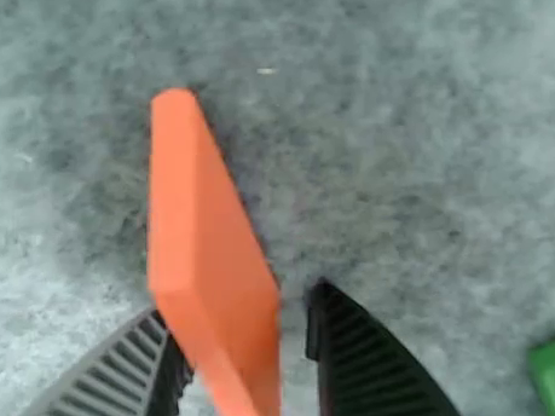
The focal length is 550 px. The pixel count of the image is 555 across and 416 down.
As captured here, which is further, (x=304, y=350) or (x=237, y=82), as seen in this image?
(x=304, y=350)

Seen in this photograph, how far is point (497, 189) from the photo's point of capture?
110 millimetres

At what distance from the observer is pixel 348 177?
107mm

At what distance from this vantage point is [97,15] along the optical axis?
0.090 m

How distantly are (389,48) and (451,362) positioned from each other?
7.2 centimetres

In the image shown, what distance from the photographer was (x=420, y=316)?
121 mm

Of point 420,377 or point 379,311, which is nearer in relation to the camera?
point 420,377

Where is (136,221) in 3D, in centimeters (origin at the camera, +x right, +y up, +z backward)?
(-2.8, -0.3, -10.6)

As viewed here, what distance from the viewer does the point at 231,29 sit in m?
0.094

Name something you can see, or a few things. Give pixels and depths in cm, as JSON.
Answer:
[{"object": "grey mat", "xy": [12, 123], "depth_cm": 9.5}]

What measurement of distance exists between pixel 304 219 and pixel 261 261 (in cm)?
1.2

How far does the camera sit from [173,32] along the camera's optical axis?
0.093 meters

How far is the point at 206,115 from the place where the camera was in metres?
0.100

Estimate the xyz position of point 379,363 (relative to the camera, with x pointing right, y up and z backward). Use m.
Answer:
(0.018, -0.027, -0.096)

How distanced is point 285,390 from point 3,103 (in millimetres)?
84

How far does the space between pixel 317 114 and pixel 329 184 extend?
14mm

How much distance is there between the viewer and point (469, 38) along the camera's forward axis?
9.9 centimetres
